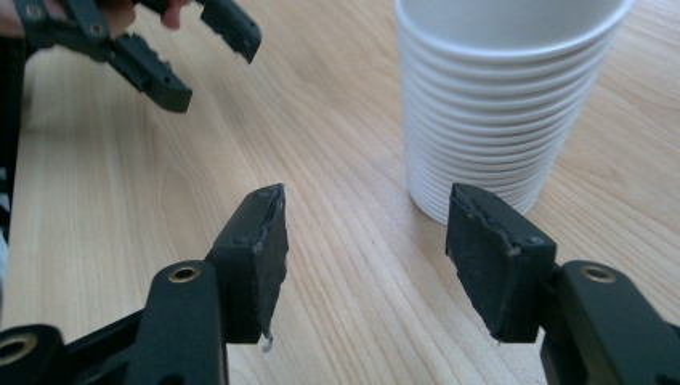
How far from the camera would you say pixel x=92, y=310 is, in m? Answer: 0.207
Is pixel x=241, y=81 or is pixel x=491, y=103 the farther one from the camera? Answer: pixel x=241, y=81
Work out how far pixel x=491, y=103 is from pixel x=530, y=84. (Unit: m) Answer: 0.012
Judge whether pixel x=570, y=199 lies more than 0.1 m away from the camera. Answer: yes
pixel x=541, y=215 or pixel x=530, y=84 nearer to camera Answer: pixel x=530, y=84
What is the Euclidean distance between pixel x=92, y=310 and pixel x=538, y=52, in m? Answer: 0.257
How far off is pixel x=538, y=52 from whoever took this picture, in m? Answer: 0.101
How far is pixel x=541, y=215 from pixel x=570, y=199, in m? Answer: 0.019
